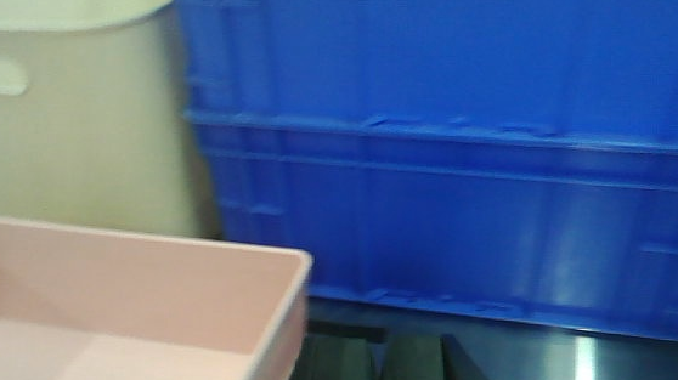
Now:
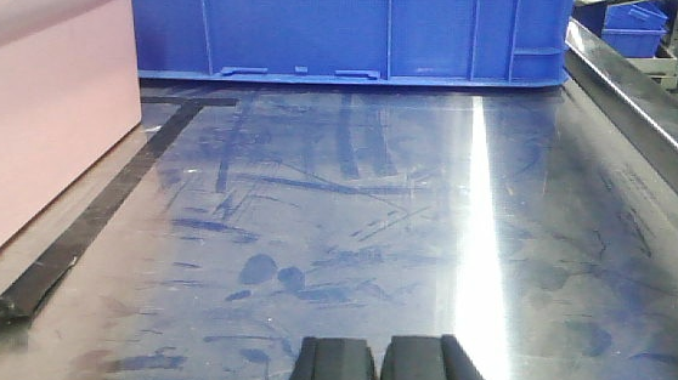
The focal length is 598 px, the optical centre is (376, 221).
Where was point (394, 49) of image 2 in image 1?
[538, 290]
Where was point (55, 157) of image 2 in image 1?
out of view
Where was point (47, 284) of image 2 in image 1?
out of view
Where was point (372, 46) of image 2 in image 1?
[516, 286]
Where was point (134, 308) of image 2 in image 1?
out of view
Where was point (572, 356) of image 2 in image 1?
out of view
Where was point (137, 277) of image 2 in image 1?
out of view
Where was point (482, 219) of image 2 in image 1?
out of view
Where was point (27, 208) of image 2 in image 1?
out of view
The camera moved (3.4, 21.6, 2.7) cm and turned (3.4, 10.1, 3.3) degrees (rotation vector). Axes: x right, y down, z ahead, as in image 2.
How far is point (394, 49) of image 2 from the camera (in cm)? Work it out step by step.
In image 1: (538, 290)
Lens distortion: small
Corrected for the turn = (538, 290) rotated by (-3.4, -10.1, -3.3) degrees = (434, 317)
Parallax in y = 317 − 49 = 268 px
Pixels from centre = 317 − 221 = 96 px
Depth = (focal length × move down − pixels from centre × move ahead) / parallax = (598 × 21.6 − 96 × 2.7) / 268 = (12916.8 − 259.2) / 268 = 12657.6 / 268 = 47.2 cm
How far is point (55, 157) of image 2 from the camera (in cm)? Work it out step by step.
In image 1: out of view, so can't triangulate
Depth ≈ 30.3 cm
